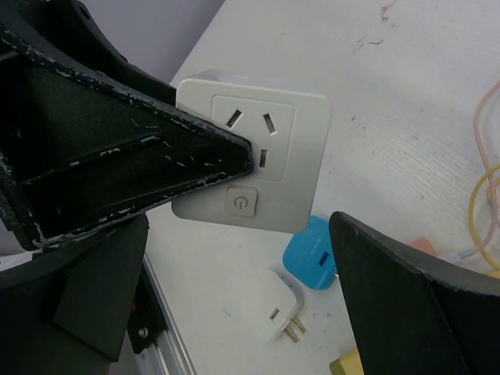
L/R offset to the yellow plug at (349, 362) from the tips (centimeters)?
Right: 9.1 cm
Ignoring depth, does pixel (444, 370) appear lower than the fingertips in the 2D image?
Yes
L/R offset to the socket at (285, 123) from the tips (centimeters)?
Right: 1.8 cm
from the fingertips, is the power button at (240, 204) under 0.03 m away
Yes
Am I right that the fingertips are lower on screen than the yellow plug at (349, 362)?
No
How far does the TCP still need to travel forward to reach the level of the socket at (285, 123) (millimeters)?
11 mm
